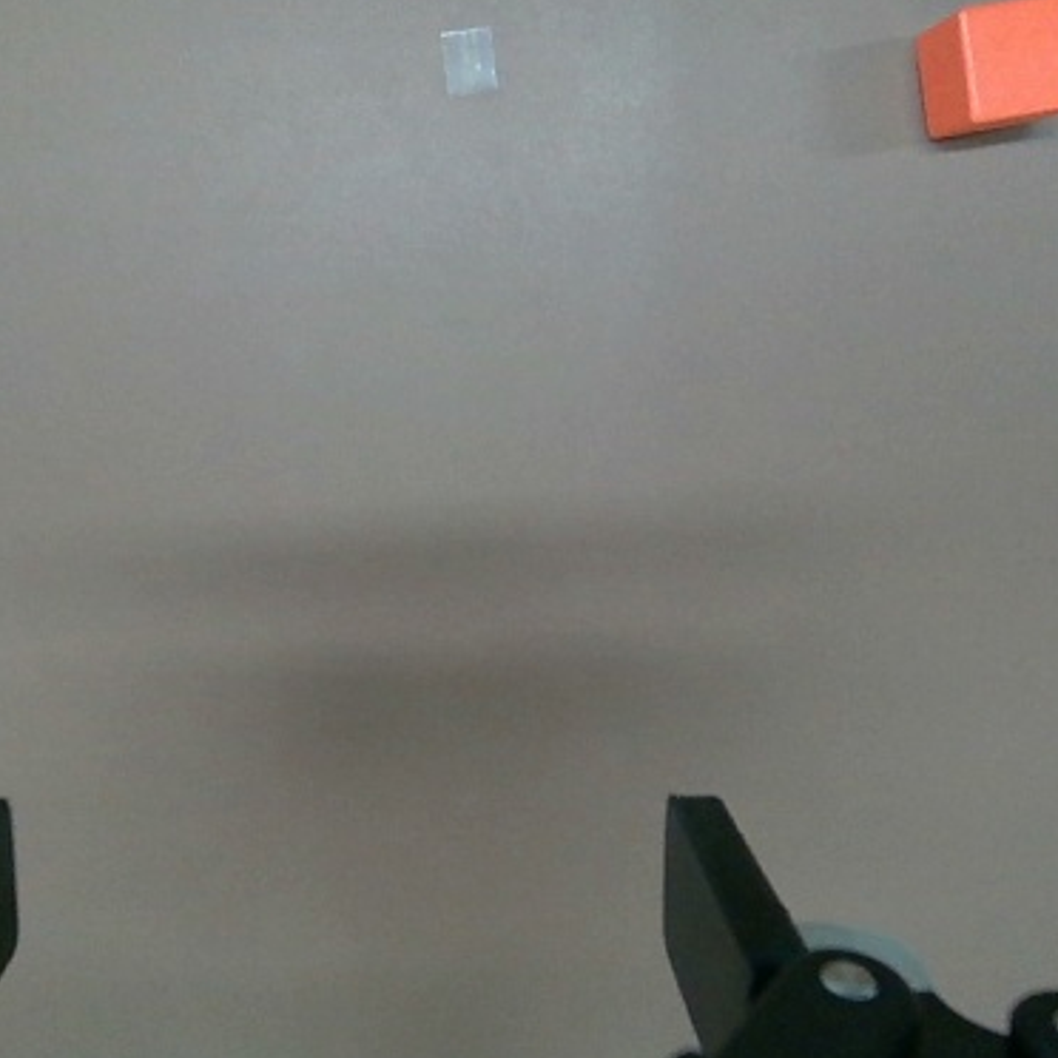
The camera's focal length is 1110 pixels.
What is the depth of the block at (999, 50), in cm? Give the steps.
Actual size: about 5.2 cm
Opposite edges: (991, 5), (1013, 122)
Size in the image = sqrt((1013 - 991)^2 + (122 - 5)^2) = 119 px
Depth = focal length * actual size / size in the image = 1110 * 5.2 / 119 = 48.5 cm
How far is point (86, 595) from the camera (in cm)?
55.8
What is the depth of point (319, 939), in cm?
56.6
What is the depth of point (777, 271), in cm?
52.6
